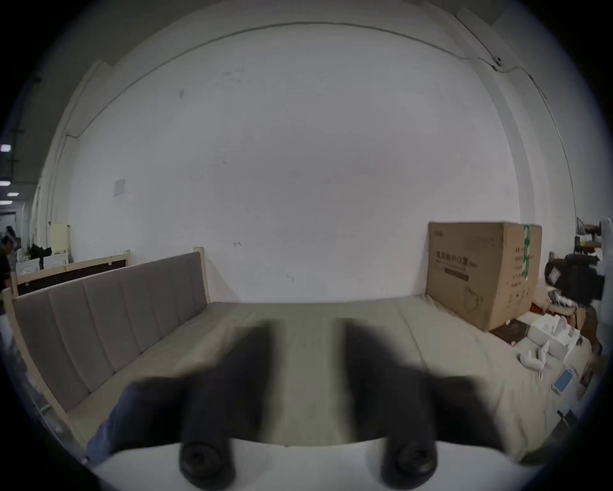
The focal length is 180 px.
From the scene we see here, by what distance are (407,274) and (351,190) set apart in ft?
2.157

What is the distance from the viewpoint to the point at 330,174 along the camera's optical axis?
1030 millimetres

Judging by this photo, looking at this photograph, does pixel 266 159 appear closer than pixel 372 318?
No

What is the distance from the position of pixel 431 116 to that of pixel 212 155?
165.1cm

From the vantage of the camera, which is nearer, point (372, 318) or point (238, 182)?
point (372, 318)

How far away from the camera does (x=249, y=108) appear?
99.2 cm

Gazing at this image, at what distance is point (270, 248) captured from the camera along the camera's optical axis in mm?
1080

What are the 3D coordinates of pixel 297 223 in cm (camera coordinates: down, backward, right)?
(-13.6, -106.2, -5.3)

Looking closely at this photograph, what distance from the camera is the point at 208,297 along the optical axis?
3.617 feet

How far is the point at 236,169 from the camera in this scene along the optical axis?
1.037m

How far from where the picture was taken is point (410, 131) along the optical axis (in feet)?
3.205

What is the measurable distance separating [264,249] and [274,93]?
1.110 m

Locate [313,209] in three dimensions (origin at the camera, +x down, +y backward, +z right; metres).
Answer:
(-0.218, -1.052, 0.041)

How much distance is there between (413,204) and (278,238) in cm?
88.9

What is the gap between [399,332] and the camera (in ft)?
2.198

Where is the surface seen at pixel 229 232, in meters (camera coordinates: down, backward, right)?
(-0.087, -1.077, -0.485)

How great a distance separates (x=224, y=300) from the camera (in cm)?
112.0

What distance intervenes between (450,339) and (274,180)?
1223mm

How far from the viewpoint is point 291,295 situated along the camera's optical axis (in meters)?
1.103

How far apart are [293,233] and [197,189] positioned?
2.389ft
